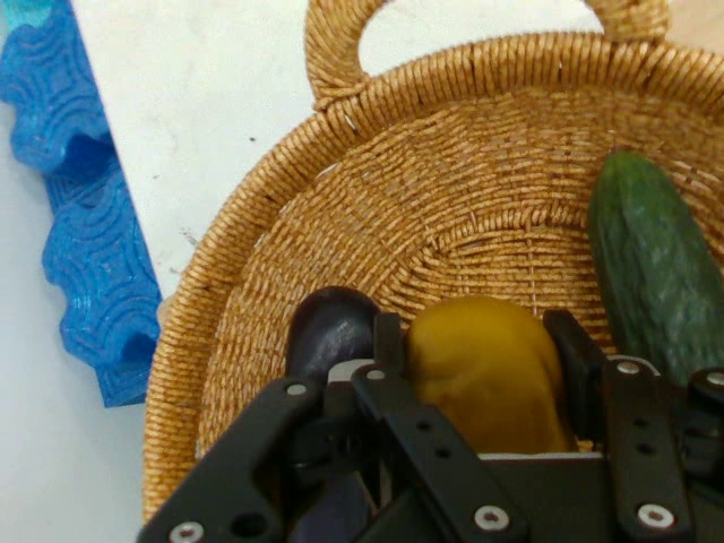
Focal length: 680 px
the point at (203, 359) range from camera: 10 inches
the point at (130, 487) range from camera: 20 inches
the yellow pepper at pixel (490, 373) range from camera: 6 inches
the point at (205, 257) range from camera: 10 inches
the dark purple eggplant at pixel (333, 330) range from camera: 10 inches
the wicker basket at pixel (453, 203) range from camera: 11 inches
